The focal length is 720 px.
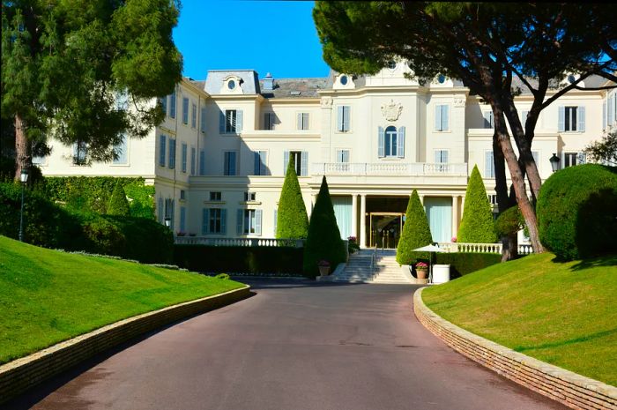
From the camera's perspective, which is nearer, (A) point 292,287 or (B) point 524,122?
(A) point 292,287

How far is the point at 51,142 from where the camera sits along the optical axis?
46188 millimetres

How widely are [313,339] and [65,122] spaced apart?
15.7 m

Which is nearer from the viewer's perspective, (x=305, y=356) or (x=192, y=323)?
(x=305, y=356)

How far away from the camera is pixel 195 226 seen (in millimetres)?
54688

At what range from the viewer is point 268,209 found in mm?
53844

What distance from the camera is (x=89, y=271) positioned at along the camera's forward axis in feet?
55.6

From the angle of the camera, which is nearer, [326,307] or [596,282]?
[596,282]

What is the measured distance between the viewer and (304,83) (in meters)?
64.2

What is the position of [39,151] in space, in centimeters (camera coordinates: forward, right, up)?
(3050, -1148, 229)

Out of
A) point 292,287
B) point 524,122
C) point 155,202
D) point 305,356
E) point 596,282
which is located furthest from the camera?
point 524,122

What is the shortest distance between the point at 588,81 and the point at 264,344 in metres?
53.1

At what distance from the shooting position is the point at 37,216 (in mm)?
21438

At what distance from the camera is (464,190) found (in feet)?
155

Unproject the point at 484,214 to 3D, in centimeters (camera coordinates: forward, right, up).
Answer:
(4306, 1058, -58)

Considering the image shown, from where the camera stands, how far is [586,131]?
183 feet

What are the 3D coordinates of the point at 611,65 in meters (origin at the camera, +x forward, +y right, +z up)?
(20.80, 8.80, 4.05)

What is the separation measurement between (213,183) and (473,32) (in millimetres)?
36753

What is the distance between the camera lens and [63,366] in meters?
9.49

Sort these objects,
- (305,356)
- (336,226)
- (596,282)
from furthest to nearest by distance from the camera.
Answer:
(336,226) > (596,282) > (305,356)

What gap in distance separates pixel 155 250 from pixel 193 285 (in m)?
6.83

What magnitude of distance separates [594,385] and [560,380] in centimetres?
66

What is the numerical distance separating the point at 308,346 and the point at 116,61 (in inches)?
656
